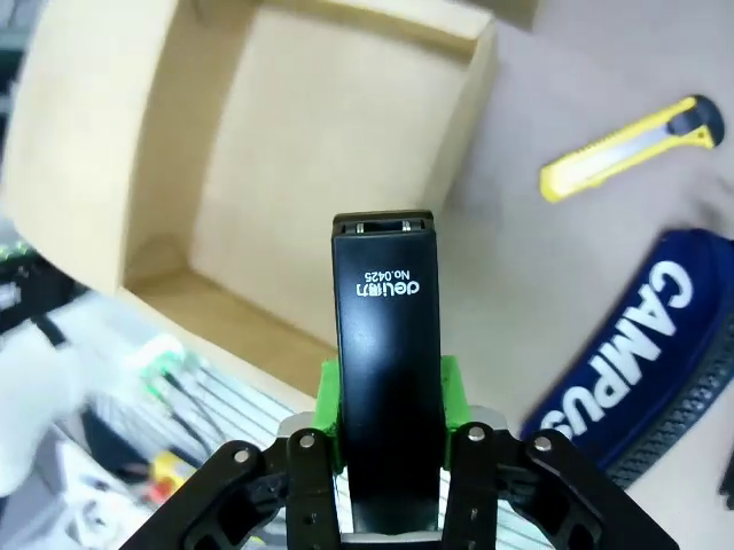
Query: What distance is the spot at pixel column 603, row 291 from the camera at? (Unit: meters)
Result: It's about 0.251 m away.
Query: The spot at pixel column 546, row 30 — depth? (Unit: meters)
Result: Depth: 0.215 m.
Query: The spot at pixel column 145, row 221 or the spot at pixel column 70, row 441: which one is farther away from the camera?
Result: The farther one is the spot at pixel column 70, row 441.
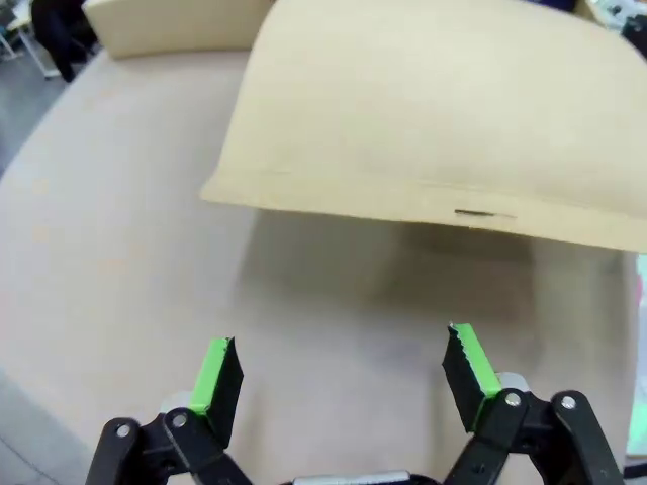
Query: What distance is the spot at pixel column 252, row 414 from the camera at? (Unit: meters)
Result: It's about 0.181 m away.
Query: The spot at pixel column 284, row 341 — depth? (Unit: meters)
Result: Depth: 0.198 m.
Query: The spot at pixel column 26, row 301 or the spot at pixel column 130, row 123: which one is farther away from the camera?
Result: The farther one is the spot at pixel column 130, row 123.
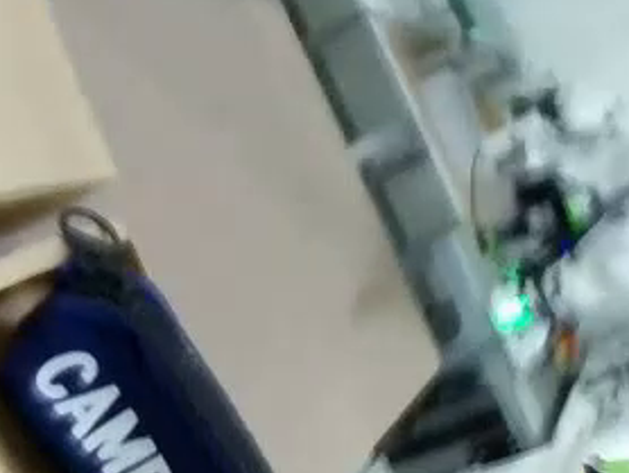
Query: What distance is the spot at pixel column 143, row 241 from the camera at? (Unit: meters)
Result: It's about 0.662 m away.
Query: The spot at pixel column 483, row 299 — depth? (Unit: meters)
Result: Depth: 2.022 m.
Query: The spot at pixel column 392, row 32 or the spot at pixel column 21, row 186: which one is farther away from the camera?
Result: The farther one is the spot at pixel column 392, row 32.
